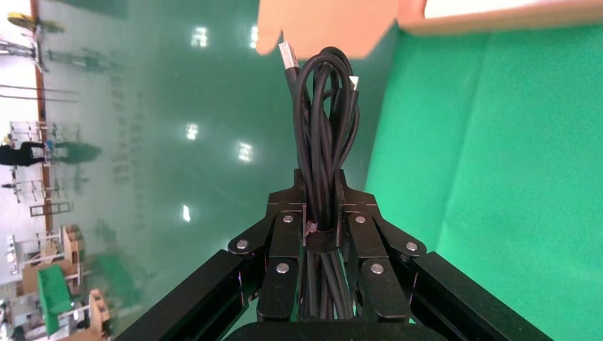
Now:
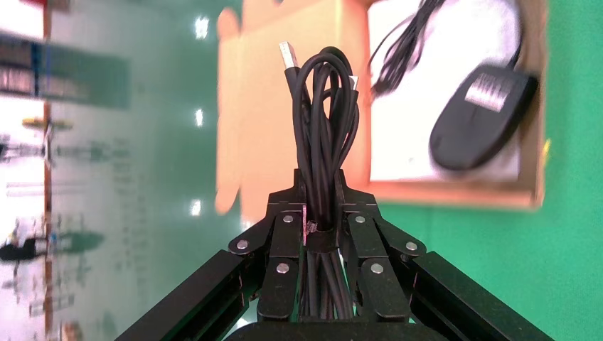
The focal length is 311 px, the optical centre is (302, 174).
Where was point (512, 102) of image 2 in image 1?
out of view
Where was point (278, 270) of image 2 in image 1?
on the gripper
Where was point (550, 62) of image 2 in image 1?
out of view
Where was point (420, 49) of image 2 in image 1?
out of view
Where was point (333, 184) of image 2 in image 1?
on the gripper
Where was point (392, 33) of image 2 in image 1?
out of view
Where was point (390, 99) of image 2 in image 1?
out of view
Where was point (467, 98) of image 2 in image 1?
out of view
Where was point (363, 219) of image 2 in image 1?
on the gripper
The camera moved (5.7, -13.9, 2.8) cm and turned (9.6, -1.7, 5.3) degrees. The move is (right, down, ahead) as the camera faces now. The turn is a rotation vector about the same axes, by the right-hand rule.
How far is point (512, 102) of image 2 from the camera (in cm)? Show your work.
Same point in image 1: out of view, so can't triangulate
Depth ≈ 24.8 cm
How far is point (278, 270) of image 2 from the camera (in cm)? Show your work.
Same point in image 1: it moves with the camera, so can't triangulate
Depth ≈ 9.4 cm
